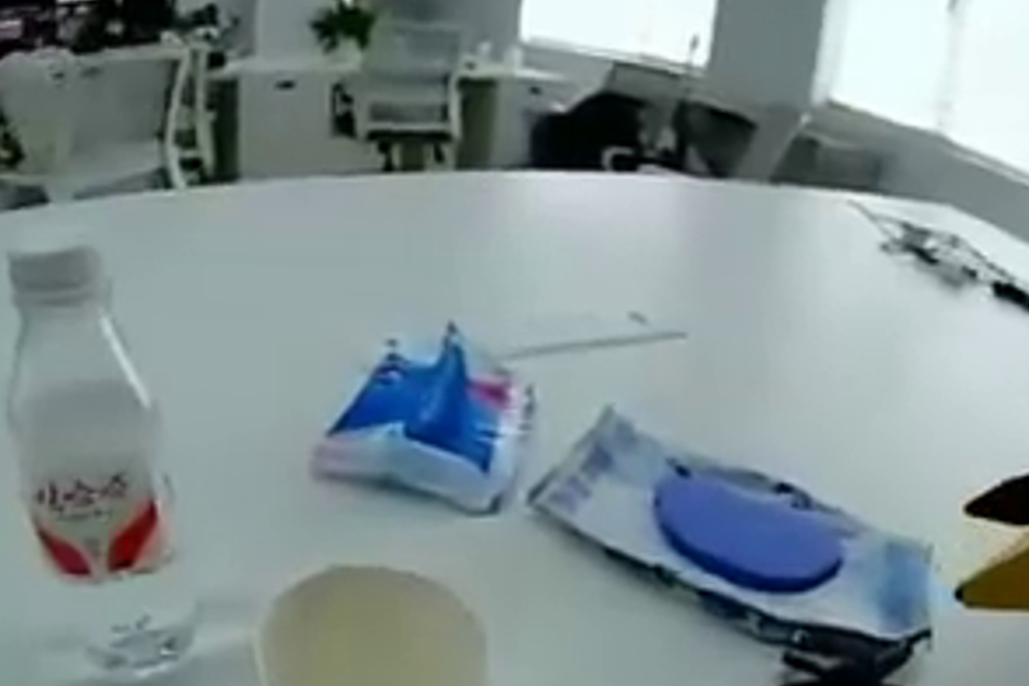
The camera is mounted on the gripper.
Prompt: To find the blue tissue packet located at <866, 614> in the image after spotting the paper cup located at <369, 652>, should I look left or right?
Response: right

Prompt: After mirroring the image top-to-bottom, which would appear higher, the paper cup located at <369, 652> or the blue tissue pack located at <439, 421>?
Response: the paper cup

Prompt: If the blue tissue pack located at <439, 421> tows the bottle located at <82, 407> behind it, which way is the pair heading in the image, right or left?
Response: right

Prompt: If an outpainting tool extended the scene outward past the bottle located at <82, 407>, away from the paper cup located at <369, 652>, which border would grow, left or right?
Response: left

Prompt: A list sorted from nearest to farthest from the camera puts the blue disc located at <733, 530> before the paper cup located at <369, 652>. Is that order wrong or correct?
Response: wrong

Prompt: If the screen darkens row by row starting at the bottom, which of the blue tissue pack located at <439, 421> or the blue disc located at <733, 530> goes dark first?
Response: the blue disc

